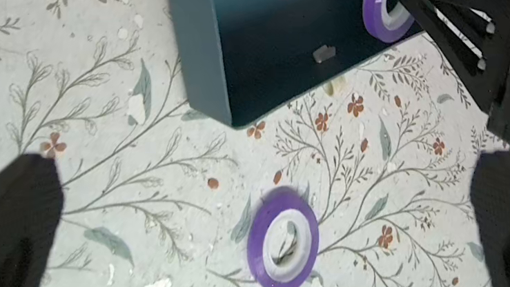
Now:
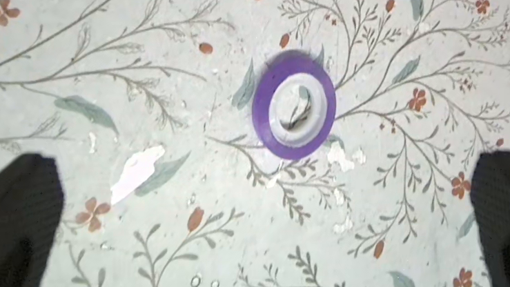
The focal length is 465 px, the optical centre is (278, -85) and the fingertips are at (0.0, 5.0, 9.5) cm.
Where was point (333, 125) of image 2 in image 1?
[316, 260]
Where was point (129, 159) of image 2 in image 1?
out of view
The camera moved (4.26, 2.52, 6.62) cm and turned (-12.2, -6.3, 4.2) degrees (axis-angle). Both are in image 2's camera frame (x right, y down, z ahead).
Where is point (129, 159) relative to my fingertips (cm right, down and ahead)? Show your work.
In image 1: out of view, so can't triangulate
Depth by eye ≈ 23.7 cm
Right of the camera ≈ -7.6 cm
Down from the camera ≈ 11.7 cm
Offset = (right, down, depth) - fingertips = (-7.6, 11.7, 23.7) - (0.0, 5.0, 9.5) = (-7.6, 6.7, 14.2) cm
Between the fingers? no
